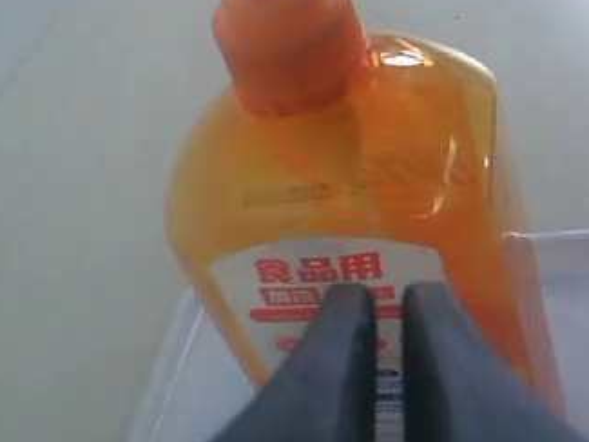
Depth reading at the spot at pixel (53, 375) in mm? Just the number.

493

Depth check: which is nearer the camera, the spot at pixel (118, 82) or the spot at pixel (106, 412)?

spot at pixel (106, 412)

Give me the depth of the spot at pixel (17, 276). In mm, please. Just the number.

563

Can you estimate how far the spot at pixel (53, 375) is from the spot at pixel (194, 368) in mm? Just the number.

82

